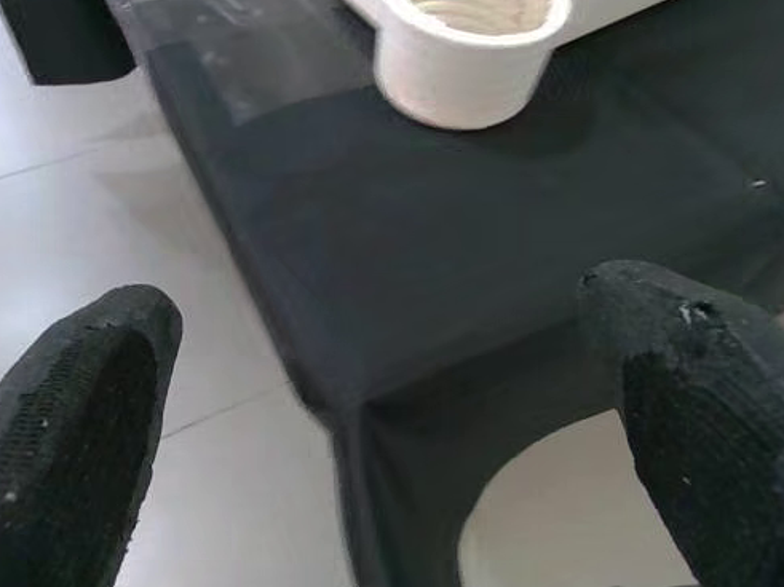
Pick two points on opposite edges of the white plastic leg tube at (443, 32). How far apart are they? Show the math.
Actual size ≈ 5.5 cm
Opposite edges: (381, 28), (551, 39)
Size in the image = √((551 − 381)² + (39 − 28)²) = 170 px
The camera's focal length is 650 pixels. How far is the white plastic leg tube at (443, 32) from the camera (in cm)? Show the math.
Depth = focal length × actual size / size in the image = 650 × 5.5 / 170 = 21.0 cm
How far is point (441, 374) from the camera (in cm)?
17.5
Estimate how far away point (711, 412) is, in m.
0.070
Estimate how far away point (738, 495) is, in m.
0.065
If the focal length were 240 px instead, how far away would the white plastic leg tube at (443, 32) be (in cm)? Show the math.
Depth = focal length × actual size / size in the image = 240 × 5.5 / 170 = 7.8 cm
